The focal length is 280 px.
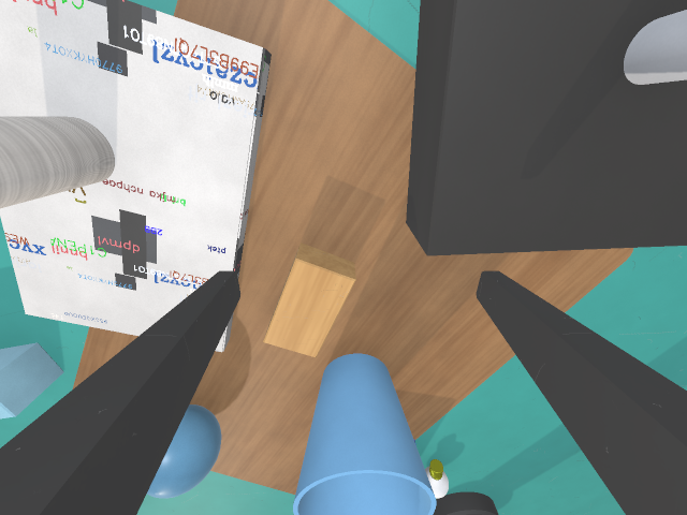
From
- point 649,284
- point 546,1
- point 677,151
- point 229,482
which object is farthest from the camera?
point 229,482

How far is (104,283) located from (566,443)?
0.462m

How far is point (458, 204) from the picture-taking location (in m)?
0.131

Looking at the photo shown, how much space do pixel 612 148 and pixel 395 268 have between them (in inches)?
5.02

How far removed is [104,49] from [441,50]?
15.5 cm

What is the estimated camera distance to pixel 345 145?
6.59 inches

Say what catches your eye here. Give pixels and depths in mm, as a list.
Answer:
- book (162,147): 153 mm
- cylinder (49,157): 119 mm
- ball (188,454): 219 mm
- bulb (437,479): 297 mm
- cup (361,443): 165 mm
- box (542,130): 117 mm

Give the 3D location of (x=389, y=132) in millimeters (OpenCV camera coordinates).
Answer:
(27, -73, 165)

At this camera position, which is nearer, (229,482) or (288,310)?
(288,310)

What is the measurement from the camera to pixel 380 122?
16.2cm

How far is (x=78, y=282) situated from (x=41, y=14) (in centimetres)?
14.8

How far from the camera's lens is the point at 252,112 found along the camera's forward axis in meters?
0.146

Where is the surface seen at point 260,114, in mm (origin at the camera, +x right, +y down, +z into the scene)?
(-46, -79, 155)

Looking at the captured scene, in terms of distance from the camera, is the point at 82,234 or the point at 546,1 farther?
the point at 82,234

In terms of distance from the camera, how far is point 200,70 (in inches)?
5.42

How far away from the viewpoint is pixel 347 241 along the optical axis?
0.641 feet

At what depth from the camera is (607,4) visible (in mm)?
99

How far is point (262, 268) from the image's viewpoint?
0.204m
